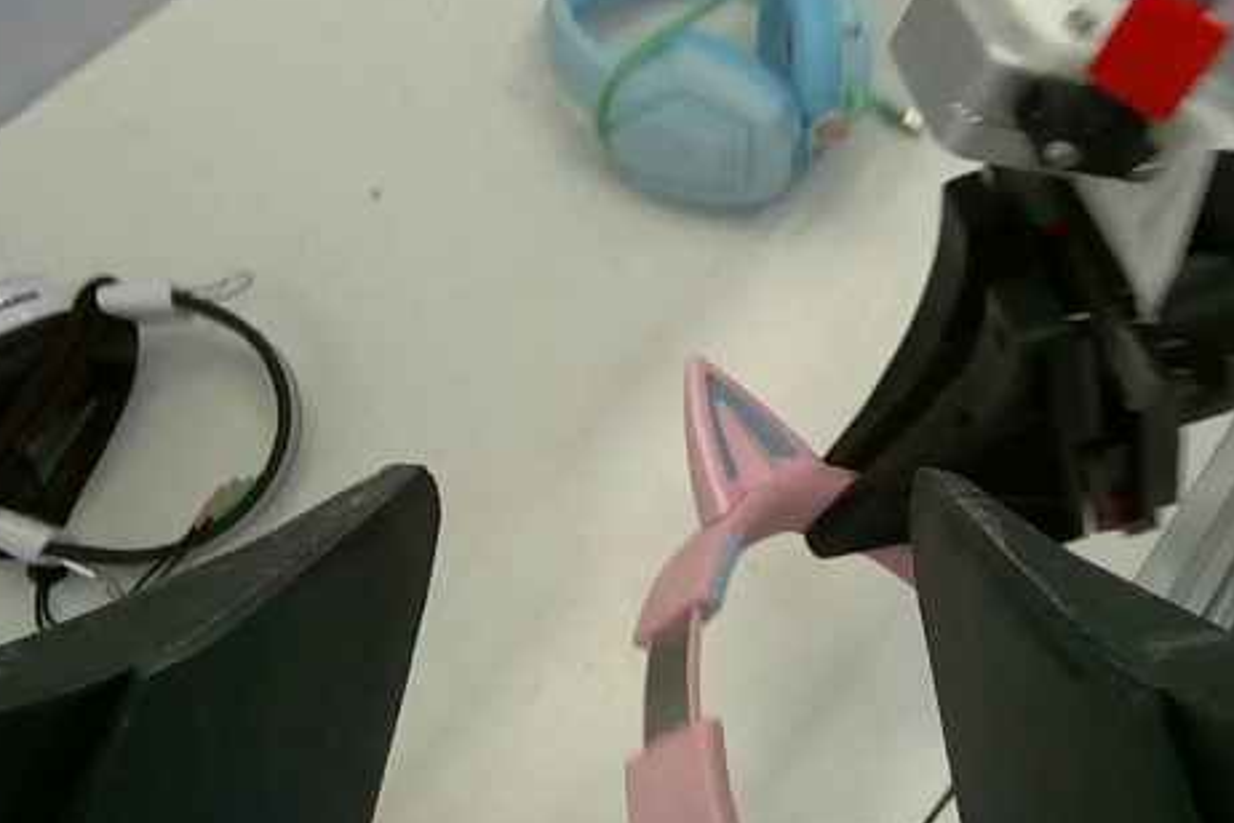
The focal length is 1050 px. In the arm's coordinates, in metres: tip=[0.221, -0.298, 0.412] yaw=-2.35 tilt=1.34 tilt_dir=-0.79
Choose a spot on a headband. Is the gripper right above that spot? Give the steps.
Headband: at (674, 688)
Spot straight below the gripper: (666, 643)
Offset right in the picture ≈ 0.002 m
Offset up in the picture ≈ -0.011 m
Picture right, in the arm's axes = (cos(yaw), sin(yaw)) = (cos(-2.35), sin(-2.35)) = (-0.703, -0.711)
Picture up, in the arm's axes = (-sin(yaw), cos(yaw)) = (0.711, -0.703)
Move = offset right × picture right + offset up × picture up = 0.002 × (-0.703, -0.711) + (-0.011) × (0.711, -0.703) = (-0.009, 0.006) m
Target = tip + move = (0.221, -0.298) + (-0.009, 0.006) = (0.212, -0.292) m
Length of the move = √((-0.009)² + 0.006²) = 0.011 m
Lined up (within 0.02 m)? 0.011 < 0.02, so yes
